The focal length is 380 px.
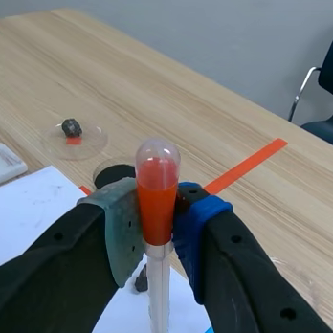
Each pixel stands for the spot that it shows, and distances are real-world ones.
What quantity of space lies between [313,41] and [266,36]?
14.9 centimetres

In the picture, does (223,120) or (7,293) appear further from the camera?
(223,120)

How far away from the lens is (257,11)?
1.170 metres

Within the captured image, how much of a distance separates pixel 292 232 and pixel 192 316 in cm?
18.0

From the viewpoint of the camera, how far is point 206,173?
21.10 inches

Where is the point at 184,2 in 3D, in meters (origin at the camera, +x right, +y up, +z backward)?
(0.058, 0.522, -1.215)

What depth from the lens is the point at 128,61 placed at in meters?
0.781

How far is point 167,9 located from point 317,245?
1.015 m

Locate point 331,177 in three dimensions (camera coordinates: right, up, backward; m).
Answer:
(0.256, -0.017, -0.562)

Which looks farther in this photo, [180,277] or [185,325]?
[180,277]

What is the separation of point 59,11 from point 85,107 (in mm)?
441

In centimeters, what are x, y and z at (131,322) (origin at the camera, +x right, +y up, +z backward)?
(-3.3, -14.9, -35.1)

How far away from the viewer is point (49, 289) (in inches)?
2.99

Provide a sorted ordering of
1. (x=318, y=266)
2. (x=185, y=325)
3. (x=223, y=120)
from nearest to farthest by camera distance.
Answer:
1. (x=185, y=325)
2. (x=318, y=266)
3. (x=223, y=120)

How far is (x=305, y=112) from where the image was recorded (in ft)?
4.298

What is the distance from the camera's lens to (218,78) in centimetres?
134.7

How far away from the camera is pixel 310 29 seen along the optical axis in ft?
3.798

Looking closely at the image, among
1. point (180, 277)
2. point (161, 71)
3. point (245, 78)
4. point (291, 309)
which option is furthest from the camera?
point (245, 78)

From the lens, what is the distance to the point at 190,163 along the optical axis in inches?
21.64

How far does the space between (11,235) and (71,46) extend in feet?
1.660

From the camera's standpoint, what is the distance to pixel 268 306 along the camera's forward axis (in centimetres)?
6.4

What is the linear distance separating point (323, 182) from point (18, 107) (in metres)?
0.487

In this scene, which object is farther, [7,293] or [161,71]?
[161,71]
